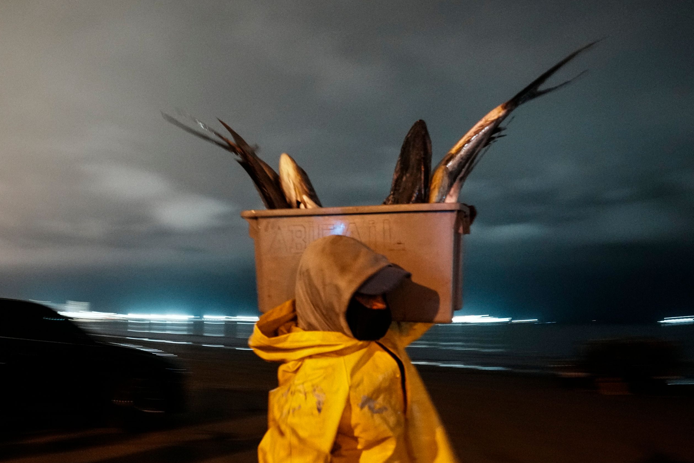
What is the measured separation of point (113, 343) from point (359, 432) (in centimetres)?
592

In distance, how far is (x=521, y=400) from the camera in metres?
10.4

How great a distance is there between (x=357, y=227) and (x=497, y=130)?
0.61 metres

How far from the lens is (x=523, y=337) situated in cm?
7655

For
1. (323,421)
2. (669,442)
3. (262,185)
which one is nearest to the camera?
(323,421)

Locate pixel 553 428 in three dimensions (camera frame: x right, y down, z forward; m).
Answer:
(2.76, 2.66, 7.92)

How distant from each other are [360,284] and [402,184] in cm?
57

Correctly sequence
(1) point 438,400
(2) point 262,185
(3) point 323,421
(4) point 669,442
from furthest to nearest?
(1) point 438,400 > (4) point 669,442 > (2) point 262,185 > (3) point 323,421

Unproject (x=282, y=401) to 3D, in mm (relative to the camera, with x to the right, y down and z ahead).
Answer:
(-232, 611, 2022)

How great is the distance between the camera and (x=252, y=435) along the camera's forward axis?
6792mm

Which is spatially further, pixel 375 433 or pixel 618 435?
pixel 618 435

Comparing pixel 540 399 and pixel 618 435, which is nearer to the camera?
pixel 618 435

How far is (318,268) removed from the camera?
191 cm

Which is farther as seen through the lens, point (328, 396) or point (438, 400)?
point (438, 400)

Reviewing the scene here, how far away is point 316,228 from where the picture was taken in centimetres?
217

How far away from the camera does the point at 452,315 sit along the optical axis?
7.15 ft

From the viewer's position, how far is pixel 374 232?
2.15 m

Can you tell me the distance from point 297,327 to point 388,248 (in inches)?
17.9

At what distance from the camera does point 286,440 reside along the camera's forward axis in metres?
1.94

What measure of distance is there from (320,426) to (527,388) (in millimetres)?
11410

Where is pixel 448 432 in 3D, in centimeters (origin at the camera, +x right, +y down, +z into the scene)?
(131, 262, 754)

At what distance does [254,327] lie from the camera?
215 cm

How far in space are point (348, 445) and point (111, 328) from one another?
62925mm
